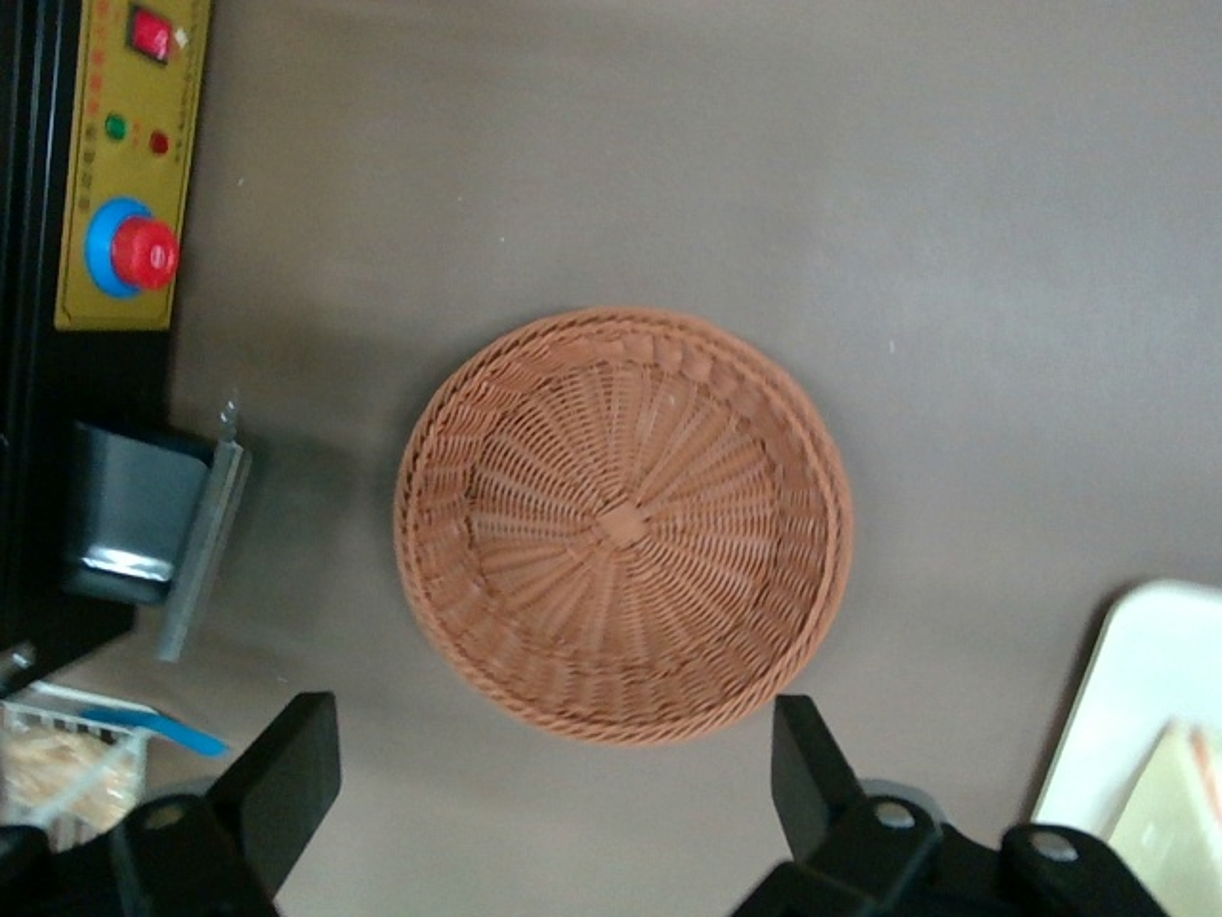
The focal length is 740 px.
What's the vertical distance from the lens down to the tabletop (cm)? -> The camera is at 50.7 cm.
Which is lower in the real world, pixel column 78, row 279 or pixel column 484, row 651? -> Pixel column 484, row 651 is lower.
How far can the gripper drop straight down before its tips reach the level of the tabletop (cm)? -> The drop is 36.0 cm.
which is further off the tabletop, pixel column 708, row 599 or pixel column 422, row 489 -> It's pixel column 422, row 489.
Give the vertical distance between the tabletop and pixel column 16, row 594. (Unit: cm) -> It's 13.4 cm up.
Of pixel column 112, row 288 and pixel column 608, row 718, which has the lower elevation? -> It's pixel column 608, row 718.
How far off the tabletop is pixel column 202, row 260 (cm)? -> Its height is 0.0 cm.
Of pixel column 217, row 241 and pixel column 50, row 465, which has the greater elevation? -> It's pixel column 50, row 465.
